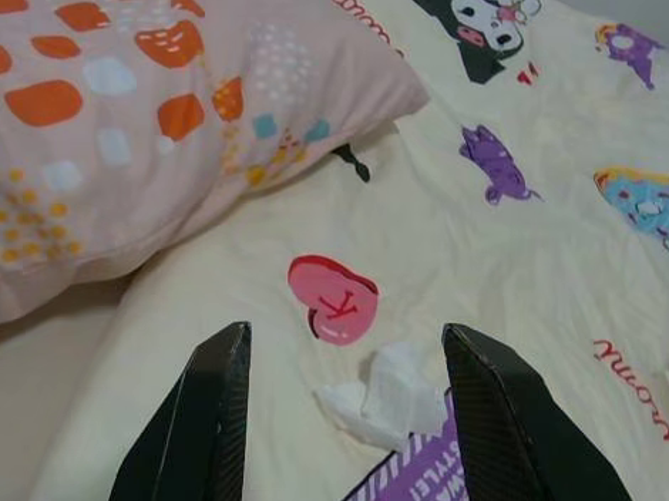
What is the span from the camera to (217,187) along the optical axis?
368 millimetres

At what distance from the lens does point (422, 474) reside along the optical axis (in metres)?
0.34

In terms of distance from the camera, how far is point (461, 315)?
0.45 m

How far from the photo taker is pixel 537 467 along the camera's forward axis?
7.3 cm

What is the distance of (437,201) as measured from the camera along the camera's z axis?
1.753ft

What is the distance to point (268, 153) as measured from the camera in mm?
392

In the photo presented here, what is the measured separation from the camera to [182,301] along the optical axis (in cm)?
35.7

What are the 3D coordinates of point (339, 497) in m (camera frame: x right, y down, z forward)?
(0.003, 0.139, 0.319)

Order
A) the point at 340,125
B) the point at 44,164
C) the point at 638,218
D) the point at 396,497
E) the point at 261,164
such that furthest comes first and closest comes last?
the point at 638,218, the point at 340,125, the point at 261,164, the point at 396,497, the point at 44,164

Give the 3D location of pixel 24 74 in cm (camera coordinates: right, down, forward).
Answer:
(-16.3, -9.2, 29.5)

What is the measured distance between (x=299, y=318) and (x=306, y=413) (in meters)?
0.07

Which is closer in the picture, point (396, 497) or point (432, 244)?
point (396, 497)

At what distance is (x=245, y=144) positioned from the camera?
0.37 metres

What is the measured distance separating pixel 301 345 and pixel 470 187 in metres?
0.28

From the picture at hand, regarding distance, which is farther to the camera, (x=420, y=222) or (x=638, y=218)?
(x=638, y=218)

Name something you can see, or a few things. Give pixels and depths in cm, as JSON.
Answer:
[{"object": "crumpled white tissue", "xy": [386, 393], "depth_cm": 35.3}]

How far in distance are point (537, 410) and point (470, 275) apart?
41.5 centimetres

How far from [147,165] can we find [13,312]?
0.11 meters
